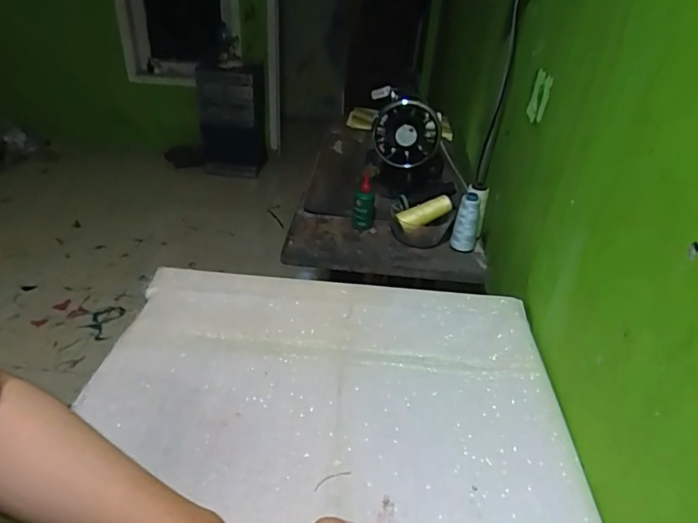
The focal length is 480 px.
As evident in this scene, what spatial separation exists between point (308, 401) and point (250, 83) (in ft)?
7.013

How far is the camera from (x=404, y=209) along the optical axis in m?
0.952

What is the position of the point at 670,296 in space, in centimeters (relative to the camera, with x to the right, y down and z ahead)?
(27.8, 3.0, 41.7)

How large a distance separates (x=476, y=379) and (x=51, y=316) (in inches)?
65.37

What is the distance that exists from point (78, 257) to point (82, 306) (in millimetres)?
302

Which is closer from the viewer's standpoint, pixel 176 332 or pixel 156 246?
pixel 176 332

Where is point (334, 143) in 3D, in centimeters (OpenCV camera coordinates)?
(-3.7, -30.0, 122.4)

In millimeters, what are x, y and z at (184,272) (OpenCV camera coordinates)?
(-276, 18, 811)

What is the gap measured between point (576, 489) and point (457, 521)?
0.450 ft

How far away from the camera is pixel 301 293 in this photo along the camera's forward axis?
773 millimetres

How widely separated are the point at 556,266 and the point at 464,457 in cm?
31.6

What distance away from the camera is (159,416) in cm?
58.6

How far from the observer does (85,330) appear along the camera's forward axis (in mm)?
1718

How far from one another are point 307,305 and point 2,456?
47.0cm

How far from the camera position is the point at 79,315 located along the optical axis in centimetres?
177.9

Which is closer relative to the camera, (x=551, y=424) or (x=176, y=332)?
(x=551, y=424)

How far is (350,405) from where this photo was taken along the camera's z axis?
60.5cm

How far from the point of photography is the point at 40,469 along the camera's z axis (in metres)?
0.318

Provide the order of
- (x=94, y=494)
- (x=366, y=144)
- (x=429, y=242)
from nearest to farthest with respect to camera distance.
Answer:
1. (x=94, y=494)
2. (x=429, y=242)
3. (x=366, y=144)

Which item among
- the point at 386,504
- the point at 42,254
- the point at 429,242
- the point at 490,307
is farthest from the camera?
the point at 42,254

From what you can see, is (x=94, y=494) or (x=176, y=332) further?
(x=176, y=332)

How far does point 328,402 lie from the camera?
60.6cm

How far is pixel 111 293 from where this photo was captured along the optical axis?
1.909 m
